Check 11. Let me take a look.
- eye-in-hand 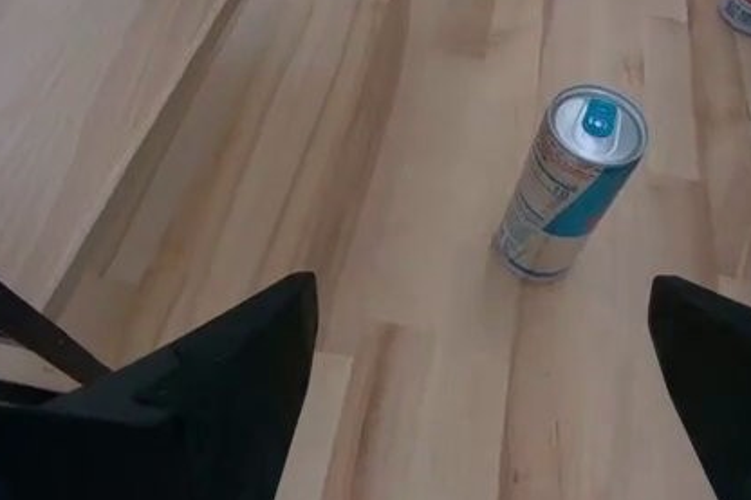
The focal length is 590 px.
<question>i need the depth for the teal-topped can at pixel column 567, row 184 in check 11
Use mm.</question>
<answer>I'd estimate 294 mm.</answer>
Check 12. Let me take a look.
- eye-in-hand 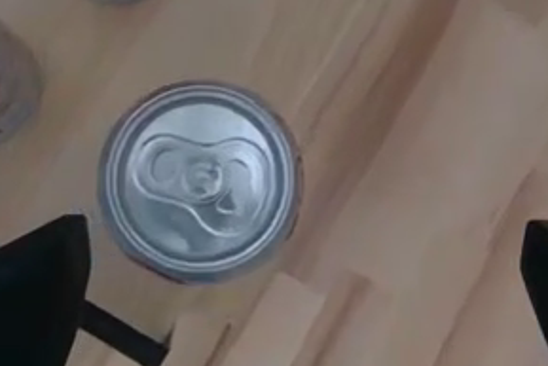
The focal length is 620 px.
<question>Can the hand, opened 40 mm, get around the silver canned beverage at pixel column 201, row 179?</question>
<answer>Nope.</answer>
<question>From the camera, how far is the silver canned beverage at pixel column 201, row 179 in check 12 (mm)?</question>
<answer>Looks like 177 mm.</answer>
